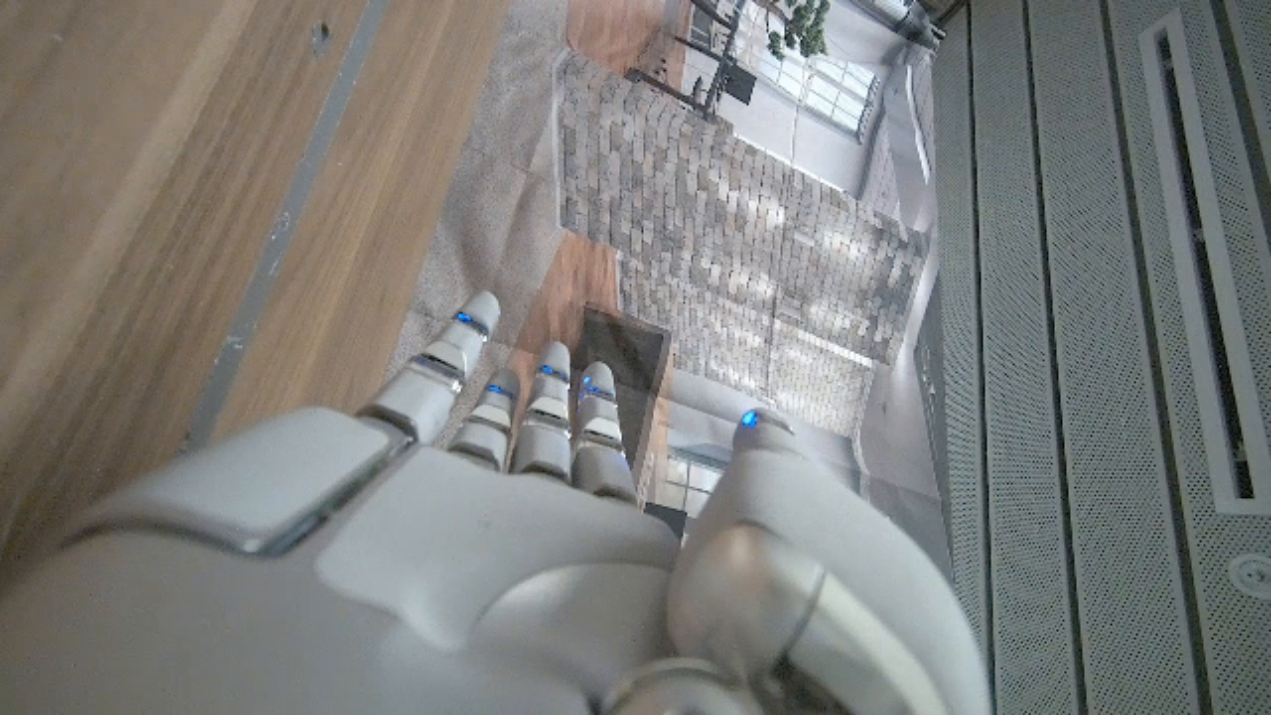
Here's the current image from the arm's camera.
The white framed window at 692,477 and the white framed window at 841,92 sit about 77.4 cm from each other.
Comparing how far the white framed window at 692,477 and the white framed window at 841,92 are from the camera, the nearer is the white framed window at 692,477.
